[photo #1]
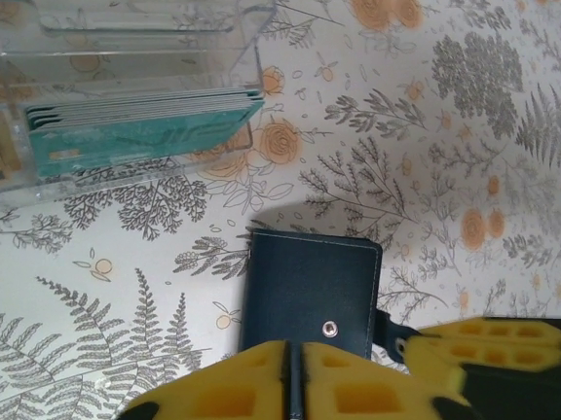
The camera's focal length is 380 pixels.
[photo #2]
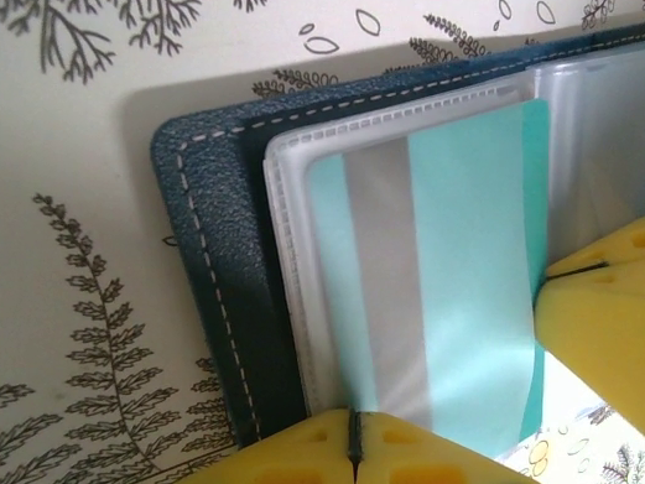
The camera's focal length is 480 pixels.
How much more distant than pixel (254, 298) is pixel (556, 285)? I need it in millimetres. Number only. 25
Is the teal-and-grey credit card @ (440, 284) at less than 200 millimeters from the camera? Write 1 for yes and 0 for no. 1
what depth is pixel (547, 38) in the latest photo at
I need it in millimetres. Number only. 106
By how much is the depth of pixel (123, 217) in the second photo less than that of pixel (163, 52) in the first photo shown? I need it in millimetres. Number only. 136
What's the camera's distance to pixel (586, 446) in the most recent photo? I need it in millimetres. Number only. 156
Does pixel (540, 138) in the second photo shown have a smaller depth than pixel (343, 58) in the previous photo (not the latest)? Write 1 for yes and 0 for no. 1
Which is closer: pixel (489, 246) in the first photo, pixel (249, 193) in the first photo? pixel (249, 193) in the first photo
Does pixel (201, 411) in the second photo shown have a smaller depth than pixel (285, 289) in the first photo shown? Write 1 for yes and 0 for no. 1
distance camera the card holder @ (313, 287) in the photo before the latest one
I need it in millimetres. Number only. 209
